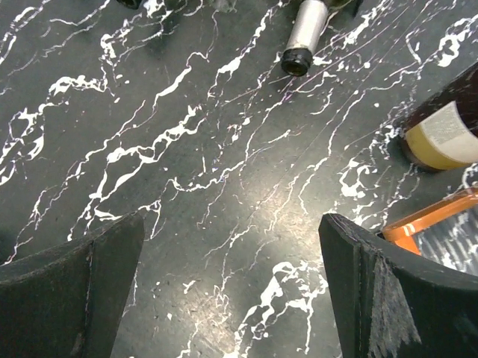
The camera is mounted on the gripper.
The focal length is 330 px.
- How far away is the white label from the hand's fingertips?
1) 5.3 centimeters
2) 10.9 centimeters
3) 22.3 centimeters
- 3
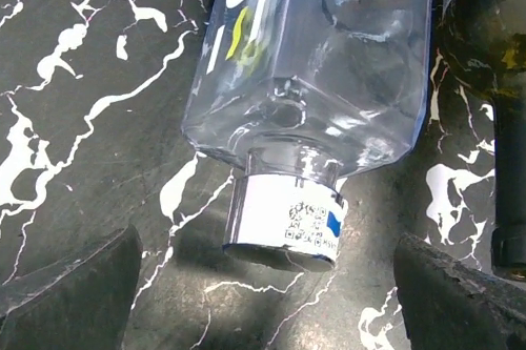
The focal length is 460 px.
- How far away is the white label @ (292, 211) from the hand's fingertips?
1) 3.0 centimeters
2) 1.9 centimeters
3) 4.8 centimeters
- 1
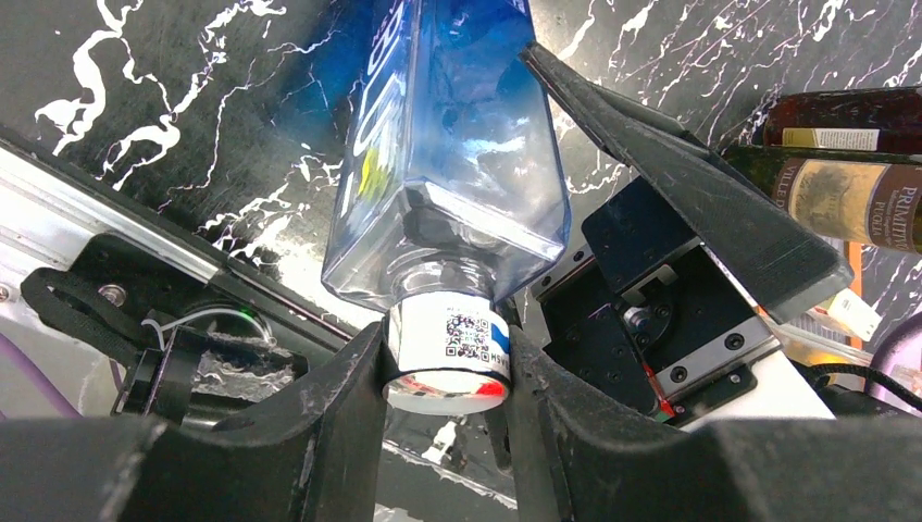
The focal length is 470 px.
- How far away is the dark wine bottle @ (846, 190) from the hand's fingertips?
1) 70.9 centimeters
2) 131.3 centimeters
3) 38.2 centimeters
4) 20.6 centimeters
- 3
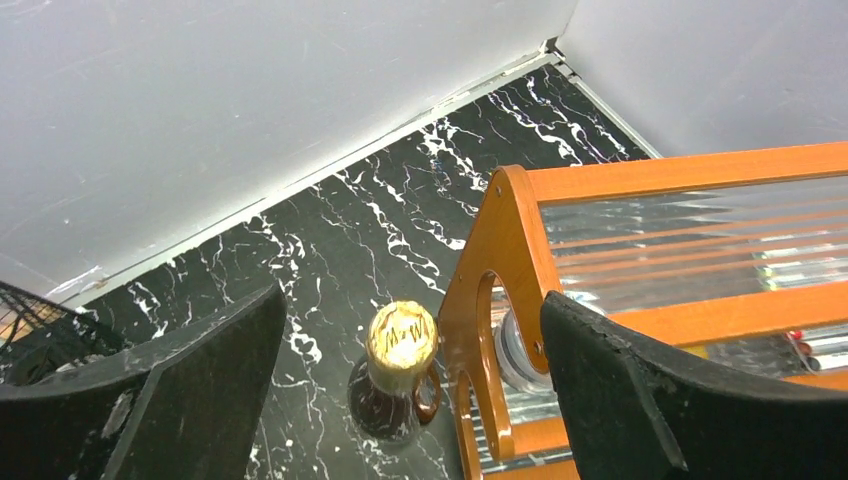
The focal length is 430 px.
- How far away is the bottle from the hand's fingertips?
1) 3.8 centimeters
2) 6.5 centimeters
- 1
